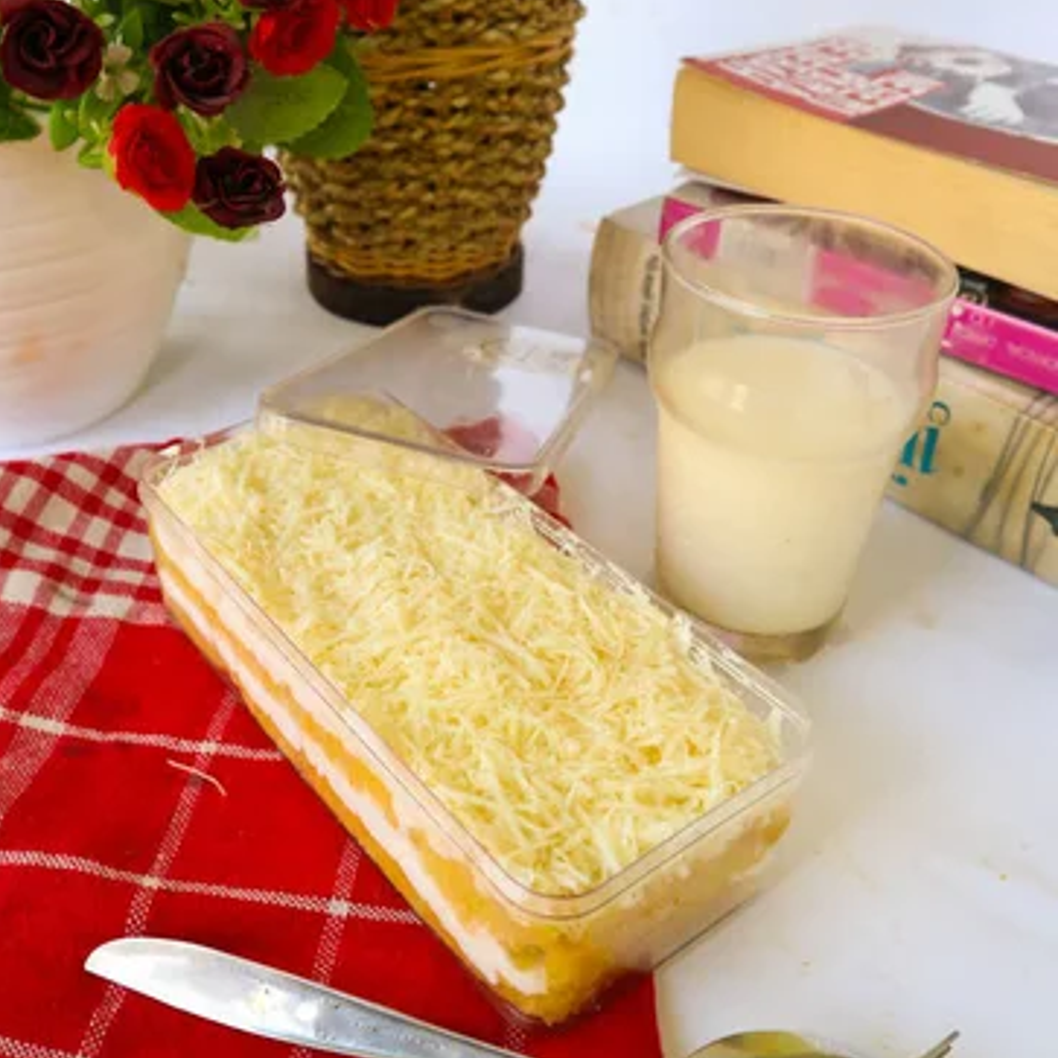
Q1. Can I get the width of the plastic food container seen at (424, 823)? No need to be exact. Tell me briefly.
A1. Close to 3 inches.

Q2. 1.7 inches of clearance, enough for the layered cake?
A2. No.

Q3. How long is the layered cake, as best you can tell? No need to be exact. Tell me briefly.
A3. Estimated 6 inches.

